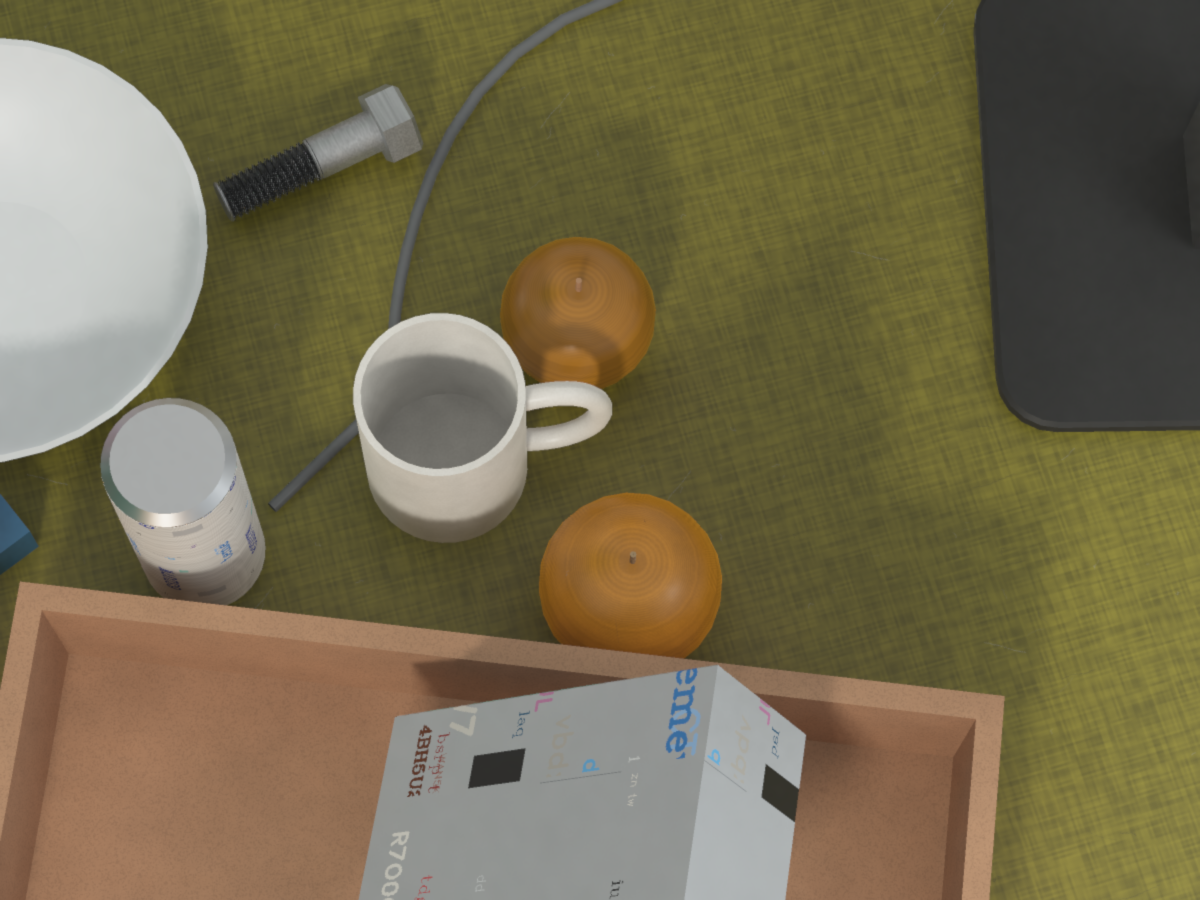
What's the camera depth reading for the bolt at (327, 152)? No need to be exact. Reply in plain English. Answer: The camera sees the bolt at (327, 152) at a depth of 4 ft.
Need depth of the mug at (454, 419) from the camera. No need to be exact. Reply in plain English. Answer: The distance from the camera to the mug at (454, 419) is 4 ft.
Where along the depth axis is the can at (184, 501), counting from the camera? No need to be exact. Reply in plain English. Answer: The camera sees the can at (184, 501) at a depth of 4 ft.
